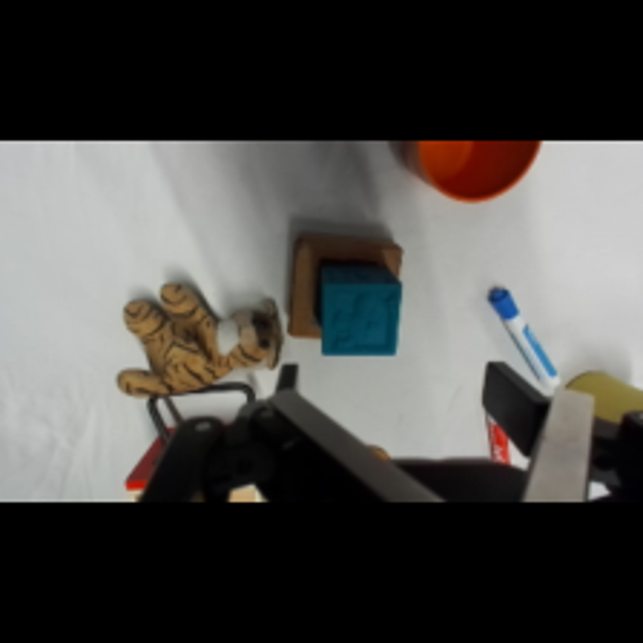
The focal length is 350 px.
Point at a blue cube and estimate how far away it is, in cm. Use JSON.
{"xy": [360, 305], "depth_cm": 24.9}
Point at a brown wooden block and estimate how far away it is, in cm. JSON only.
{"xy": [311, 251], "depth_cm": 28.1}
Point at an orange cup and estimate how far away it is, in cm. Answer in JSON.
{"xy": [463, 170], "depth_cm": 28.3}
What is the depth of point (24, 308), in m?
0.331
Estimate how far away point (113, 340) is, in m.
0.345
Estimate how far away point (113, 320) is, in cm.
33.8
